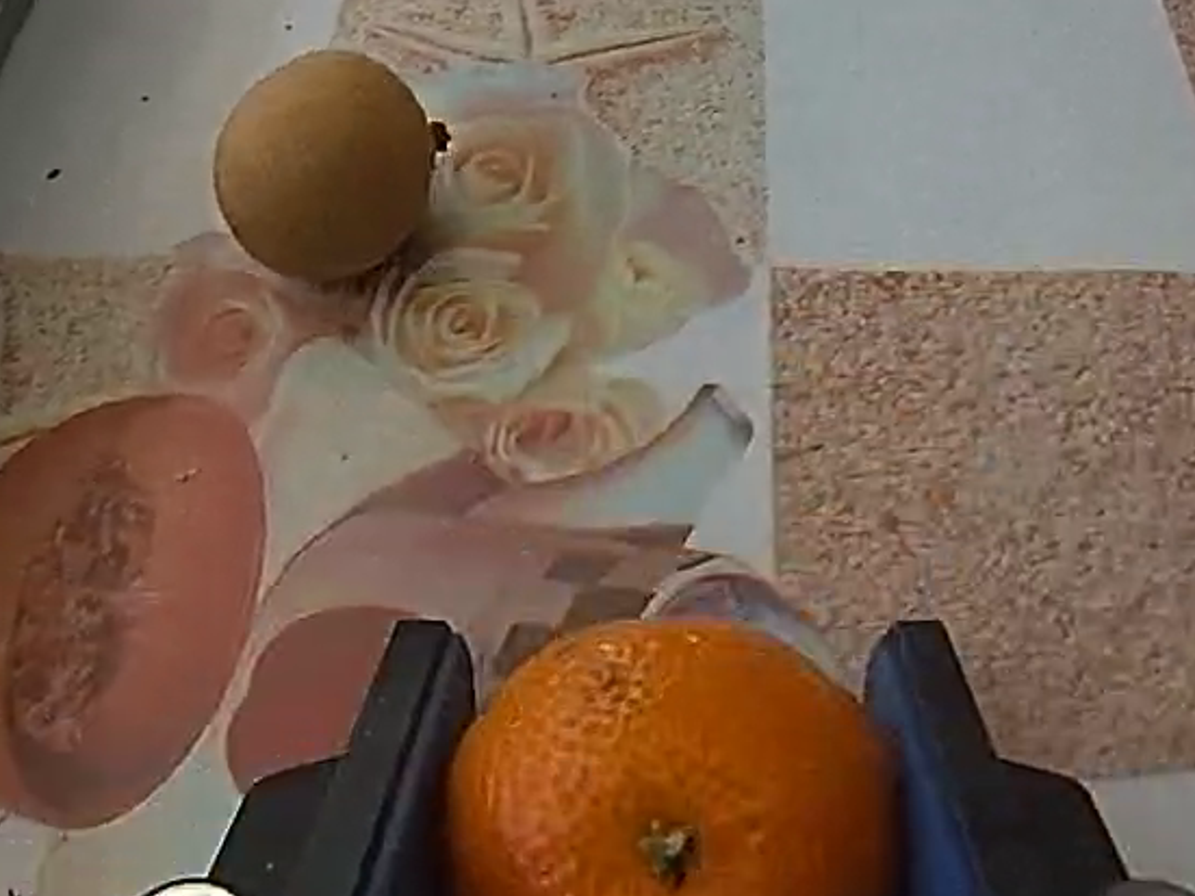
- If the brown round fruit at <330, 165> rolls and bumps the orange mandarin at <671, 849>, does the orange mandarin at <671, 849> get pushed right or left as the camera sees it?
- Right
- First claim: the brown round fruit at <330, 165> is nearer the camera than the orange mandarin at <671, 849>. Second claim: the orange mandarin at <671, 849> is nearer the camera than the brown round fruit at <330, 165>. Which is false, the first claim or the second claim?
- The first claim
- If the image is cropped to the columns between its right edge and the brown round fruit at <330, 165>'s center, is the orange mandarin at <671, 849>'s center inside the crop?
- Yes
- With +z pointing forward from the camera, does the orange mandarin at <671, 849> have the greater z coordinate compared with the brown round fruit at <330, 165>?
- No
